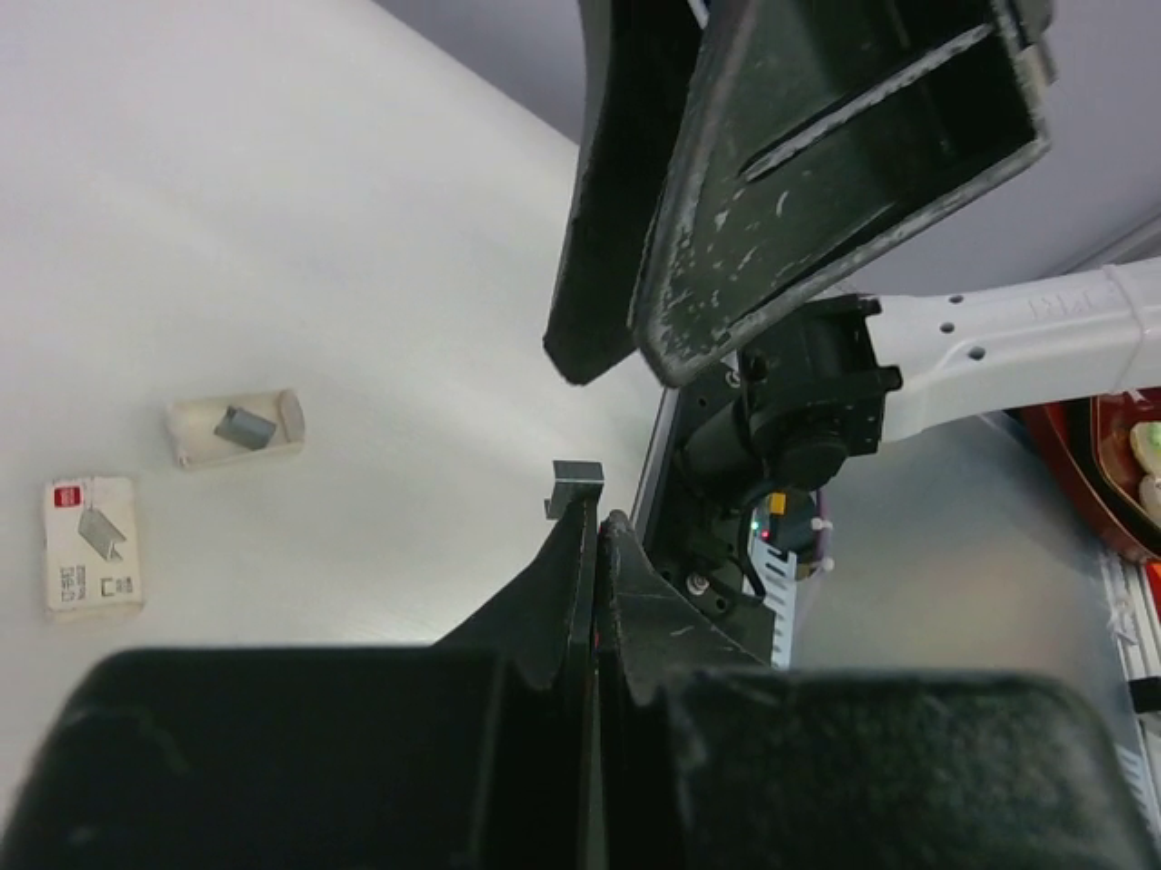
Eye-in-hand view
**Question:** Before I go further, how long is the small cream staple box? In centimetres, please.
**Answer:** 5.5 cm

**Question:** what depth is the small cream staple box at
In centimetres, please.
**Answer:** 27.7 cm

